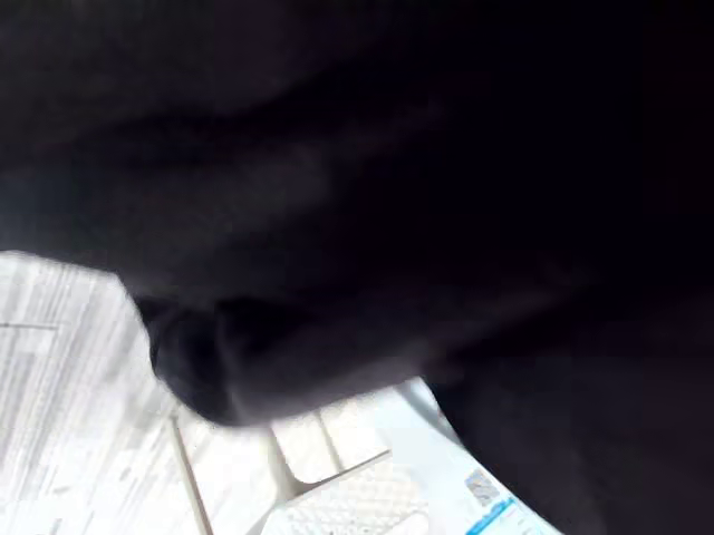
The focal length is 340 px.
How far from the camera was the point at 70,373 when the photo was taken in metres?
0.781

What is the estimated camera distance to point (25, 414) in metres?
0.787

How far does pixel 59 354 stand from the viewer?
29.10 inches

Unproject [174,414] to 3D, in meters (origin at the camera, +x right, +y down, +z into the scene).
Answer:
(-0.566, 0.404, 0.991)

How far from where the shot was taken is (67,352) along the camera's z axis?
74.3cm

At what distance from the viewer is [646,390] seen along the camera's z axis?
101mm

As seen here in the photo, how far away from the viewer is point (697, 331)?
0.089m

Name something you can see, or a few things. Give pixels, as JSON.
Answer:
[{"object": "black garment", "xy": [367, 167]}]

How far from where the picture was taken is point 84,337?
0.738m

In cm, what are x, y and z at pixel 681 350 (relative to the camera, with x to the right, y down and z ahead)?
(8.9, 2.1, 9.5)

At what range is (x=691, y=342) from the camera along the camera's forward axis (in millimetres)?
91
